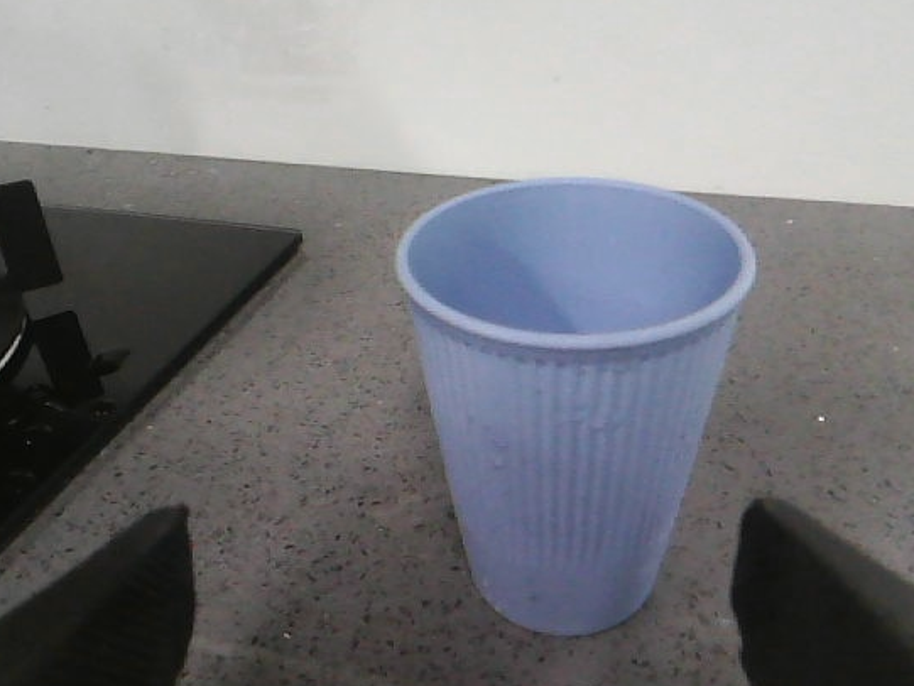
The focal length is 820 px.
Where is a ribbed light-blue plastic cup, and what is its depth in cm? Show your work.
Pixel: (575, 299)
Edges: (473, 577), (603, 181)
Apparent span = √((603 - 473)² + (577 - 181)²) = 417 px
Actual span ≈ 11.8 cm
Distance from the camera = focal length · actual span / apparent span = 820 · 11.8 / 417 = 23.2 cm
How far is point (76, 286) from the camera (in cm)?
39.9
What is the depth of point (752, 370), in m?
0.332
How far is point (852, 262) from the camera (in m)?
0.399
